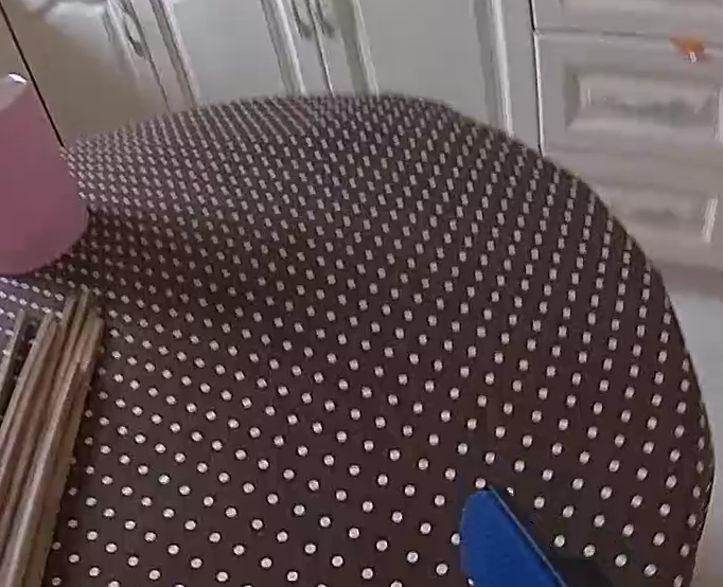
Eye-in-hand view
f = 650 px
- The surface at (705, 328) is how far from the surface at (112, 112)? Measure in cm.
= 139.1
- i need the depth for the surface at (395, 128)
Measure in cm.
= 43.6
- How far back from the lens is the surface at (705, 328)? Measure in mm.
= 1130
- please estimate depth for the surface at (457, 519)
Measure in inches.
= 8.7
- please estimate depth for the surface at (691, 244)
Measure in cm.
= 115.3
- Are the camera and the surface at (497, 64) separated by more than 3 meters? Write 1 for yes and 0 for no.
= 0
